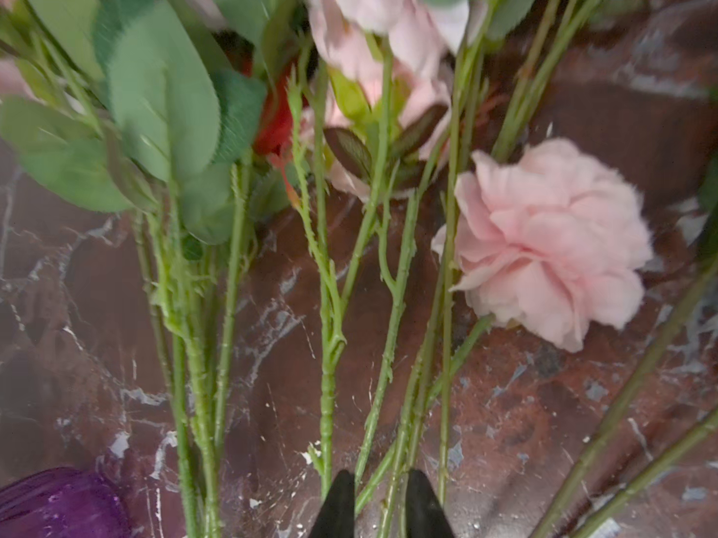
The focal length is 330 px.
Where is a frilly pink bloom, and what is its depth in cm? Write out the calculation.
Position in the image: (553, 247)
Opposite edges: (552, 342), (554, 139)
Size in pixels = √((554 - 552)² + (342 - 139)²) = 203 px
True size ≈ 6.6 cm
Depth = focal length × true size / size in pixels = 330 × 6.6 / 203 = 10.7 cm
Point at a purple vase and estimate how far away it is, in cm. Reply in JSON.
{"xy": [47, 533], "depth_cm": 19.5}
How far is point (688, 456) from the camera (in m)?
0.130
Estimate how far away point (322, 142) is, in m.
0.152
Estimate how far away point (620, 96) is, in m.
0.143
